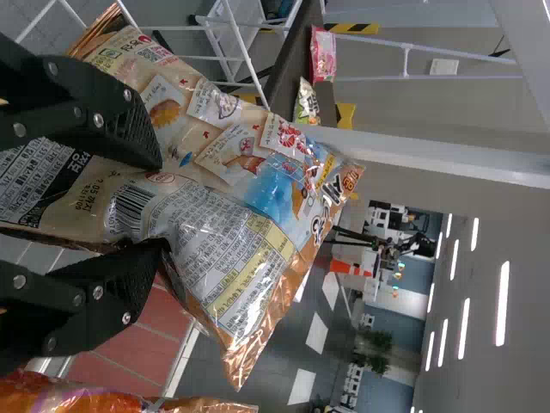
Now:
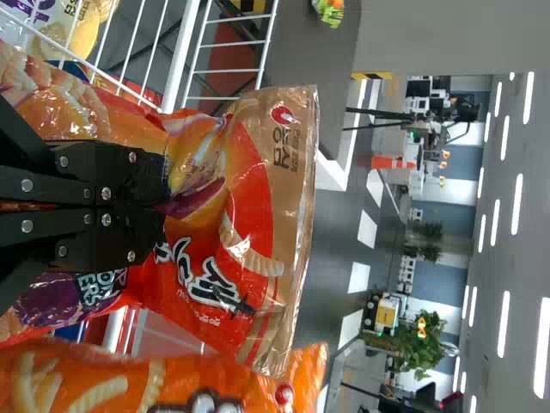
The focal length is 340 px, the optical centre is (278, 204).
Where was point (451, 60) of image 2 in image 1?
[413, 195]
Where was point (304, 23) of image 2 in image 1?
hidden
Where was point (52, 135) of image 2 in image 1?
out of view
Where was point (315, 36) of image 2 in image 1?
hidden
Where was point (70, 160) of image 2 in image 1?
on the gripper
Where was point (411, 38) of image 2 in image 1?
[379, 169]
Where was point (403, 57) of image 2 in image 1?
[370, 183]
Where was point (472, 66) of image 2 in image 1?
[431, 204]
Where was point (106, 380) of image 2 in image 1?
out of view
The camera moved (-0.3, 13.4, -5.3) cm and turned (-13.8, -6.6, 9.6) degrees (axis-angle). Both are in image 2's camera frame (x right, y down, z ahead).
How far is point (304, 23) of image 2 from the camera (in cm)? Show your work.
In image 1: hidden, so can't triangulate
Estimated depth ≈ 105.7 cm
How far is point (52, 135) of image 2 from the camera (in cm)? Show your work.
In image 1: out of view, so can't triangulate
Estimated depth ≈ 17.7 cm
